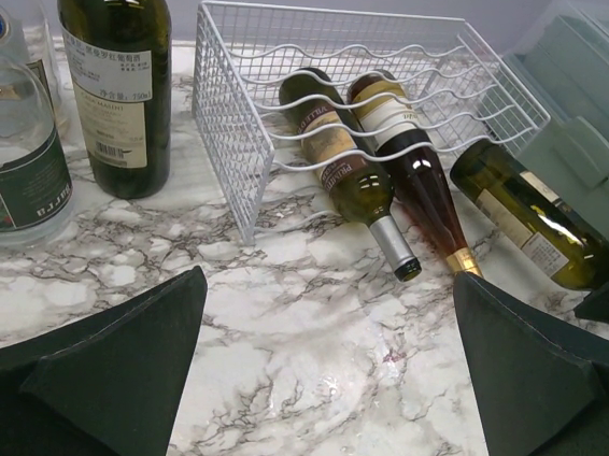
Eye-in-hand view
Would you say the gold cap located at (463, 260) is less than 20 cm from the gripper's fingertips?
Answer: Nope
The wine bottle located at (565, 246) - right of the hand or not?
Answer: Yep
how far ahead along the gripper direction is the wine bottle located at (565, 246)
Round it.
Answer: 8 in
